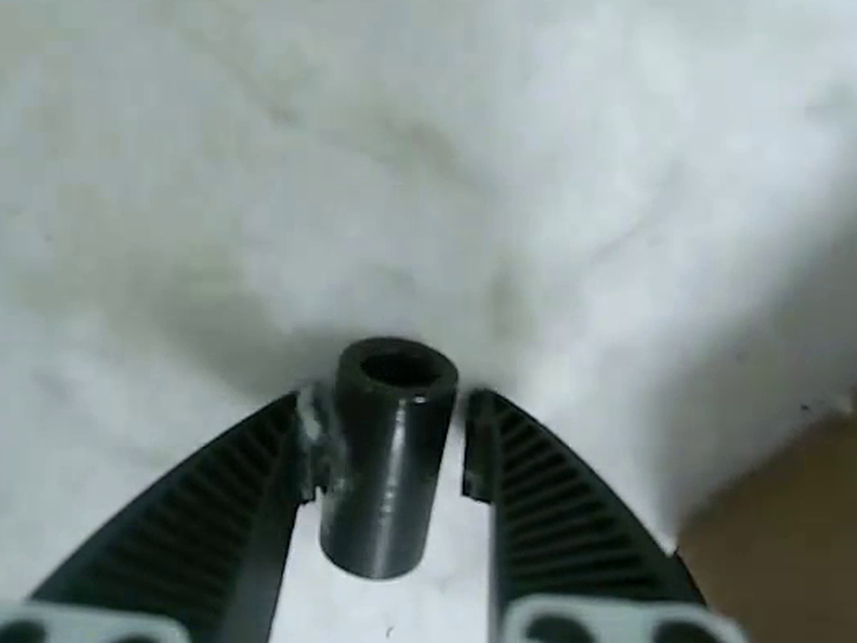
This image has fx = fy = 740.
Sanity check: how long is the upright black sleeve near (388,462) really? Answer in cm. around 4.0 centimeters
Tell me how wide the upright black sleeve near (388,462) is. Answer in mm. 19 millimeters wide.
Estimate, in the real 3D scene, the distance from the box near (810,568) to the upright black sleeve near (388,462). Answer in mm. Estimated: 67 millimeters.
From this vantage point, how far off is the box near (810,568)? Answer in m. I'd say 0.114 meters.
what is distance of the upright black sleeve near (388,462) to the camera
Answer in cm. Approximately 11.6 centimeters.
